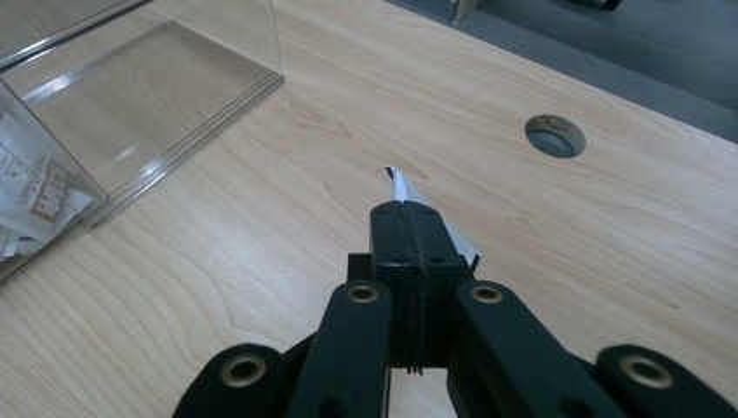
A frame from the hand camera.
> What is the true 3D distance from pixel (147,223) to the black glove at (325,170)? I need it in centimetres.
I'd need a view that shows the black glove, and this one doesn't.
